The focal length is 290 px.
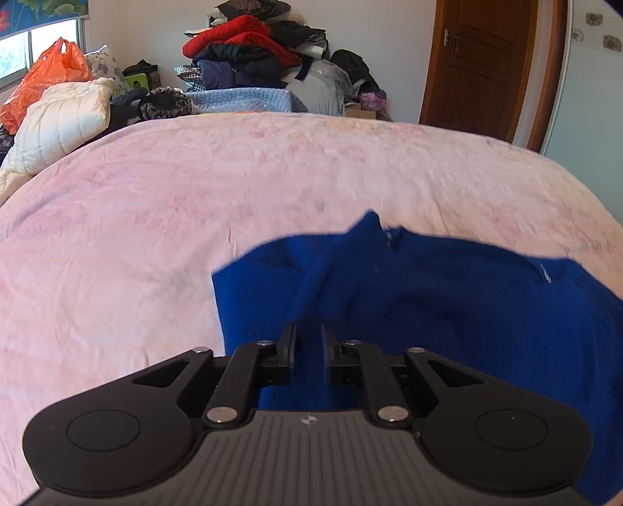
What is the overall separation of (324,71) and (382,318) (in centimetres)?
180.7

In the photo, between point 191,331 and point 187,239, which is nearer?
point 191,331

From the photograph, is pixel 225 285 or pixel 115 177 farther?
pixel 115 177

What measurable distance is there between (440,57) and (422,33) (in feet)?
0.768

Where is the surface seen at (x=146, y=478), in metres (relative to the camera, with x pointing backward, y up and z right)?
(-0.036, -0.041, -0.030)

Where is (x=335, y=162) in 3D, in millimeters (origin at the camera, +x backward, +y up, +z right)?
(-404, 137, 38)

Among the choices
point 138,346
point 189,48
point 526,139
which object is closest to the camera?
point 138,346

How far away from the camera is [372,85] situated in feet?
5.737

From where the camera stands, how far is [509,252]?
0.255 m

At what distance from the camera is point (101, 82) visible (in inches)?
20.30

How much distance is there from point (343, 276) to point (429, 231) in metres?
0.146

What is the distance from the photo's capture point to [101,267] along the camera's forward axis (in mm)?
233

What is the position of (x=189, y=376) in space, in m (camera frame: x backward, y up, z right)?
(-0.073, -0.033, -0.034)

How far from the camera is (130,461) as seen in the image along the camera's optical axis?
3.9 cm

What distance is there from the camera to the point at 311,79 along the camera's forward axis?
154.9 cm

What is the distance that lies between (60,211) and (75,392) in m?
0.291

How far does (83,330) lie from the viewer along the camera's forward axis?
182 mm

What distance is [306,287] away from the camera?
0.628ft

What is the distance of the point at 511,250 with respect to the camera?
0.255 m

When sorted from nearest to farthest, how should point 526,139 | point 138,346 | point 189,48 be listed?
point 138,346 < point 189,48 < point 526,139

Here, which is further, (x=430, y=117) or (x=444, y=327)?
(x=430, y=117)

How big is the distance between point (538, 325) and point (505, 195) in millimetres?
264

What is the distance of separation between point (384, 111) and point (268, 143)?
6.262ft
